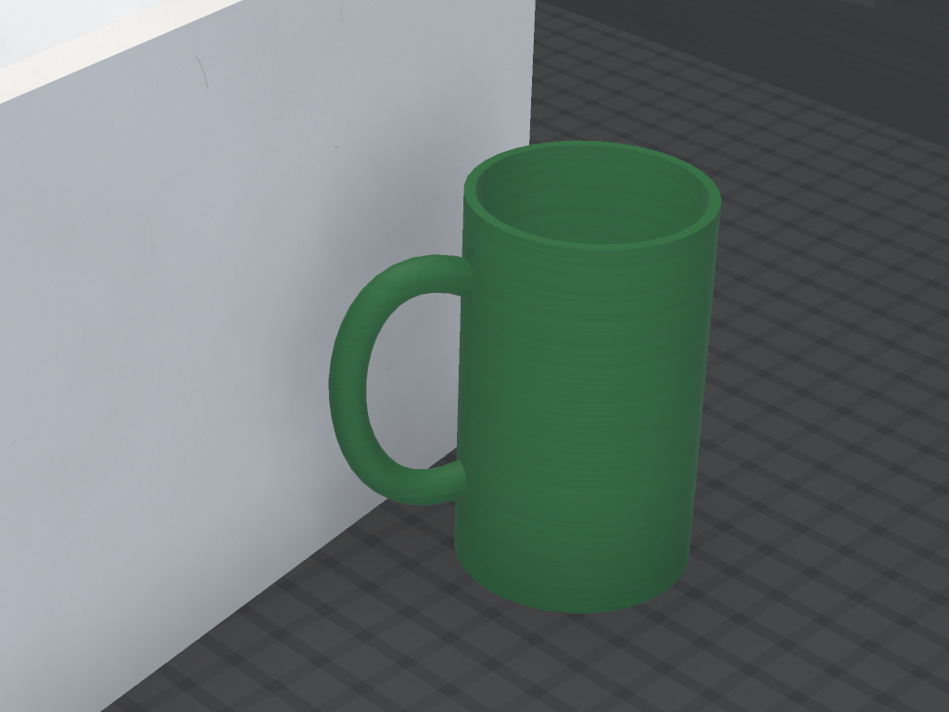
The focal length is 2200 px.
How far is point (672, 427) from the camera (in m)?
0.577
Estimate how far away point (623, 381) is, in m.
0.561
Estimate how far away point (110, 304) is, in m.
0.508
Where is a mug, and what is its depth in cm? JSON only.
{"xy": [561, 373], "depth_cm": 55.9}
